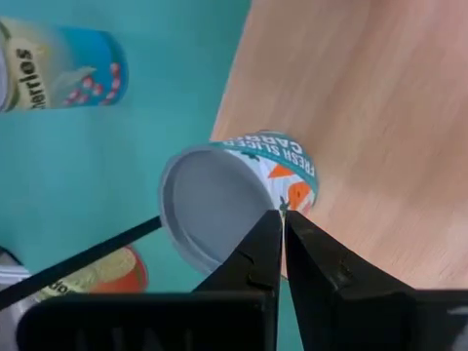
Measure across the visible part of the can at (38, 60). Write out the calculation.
Physical size: about 6.0 cm
Opposite edges: (38, 23), (38, 108)
Size in pixels = 108 - 23 = 85 px
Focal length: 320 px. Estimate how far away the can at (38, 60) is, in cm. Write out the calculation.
Distance from the camera = focal length * physical size / size in pixels = 320 * 6.0 / 85 = 22.6 cm
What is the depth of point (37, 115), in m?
0.355
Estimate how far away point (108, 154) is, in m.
0.319
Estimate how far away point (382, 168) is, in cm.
15.8
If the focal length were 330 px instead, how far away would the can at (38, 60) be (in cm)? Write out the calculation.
Distance from the camera = focal length * physical size / size in pixels = 330 * 6.0 / 85 = 23.3 cm
